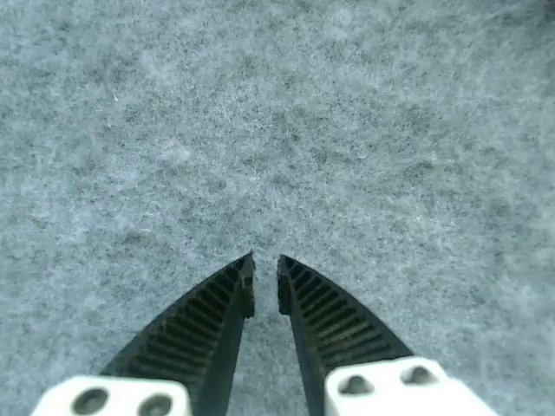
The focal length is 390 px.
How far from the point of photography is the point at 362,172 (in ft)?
0.44

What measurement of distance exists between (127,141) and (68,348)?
0.08 metres

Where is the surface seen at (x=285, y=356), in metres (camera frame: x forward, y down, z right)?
(0.132, 0.050, 0.003)

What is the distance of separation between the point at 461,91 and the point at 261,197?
0.08 metres

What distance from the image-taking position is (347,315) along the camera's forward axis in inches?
3.75

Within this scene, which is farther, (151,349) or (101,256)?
(101,256)

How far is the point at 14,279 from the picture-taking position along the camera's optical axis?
0.14m

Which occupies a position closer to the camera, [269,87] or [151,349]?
[151,349]

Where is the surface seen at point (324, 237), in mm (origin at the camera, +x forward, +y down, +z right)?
(133, 10, 16)

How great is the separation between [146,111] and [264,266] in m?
0.07

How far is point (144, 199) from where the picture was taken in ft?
0.45

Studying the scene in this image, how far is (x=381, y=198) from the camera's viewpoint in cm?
13.2

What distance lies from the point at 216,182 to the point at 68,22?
8.1 centimetres

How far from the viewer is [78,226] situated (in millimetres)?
140

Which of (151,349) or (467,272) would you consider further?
(467,272)

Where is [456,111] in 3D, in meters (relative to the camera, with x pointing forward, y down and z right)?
(0.132, -0.032, 0.060)

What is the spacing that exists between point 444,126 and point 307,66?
0.167ft

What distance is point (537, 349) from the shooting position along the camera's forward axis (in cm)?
12.6

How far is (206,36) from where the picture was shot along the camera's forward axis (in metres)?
0.14

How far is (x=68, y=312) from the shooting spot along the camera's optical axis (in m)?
0.14

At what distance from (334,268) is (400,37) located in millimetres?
82
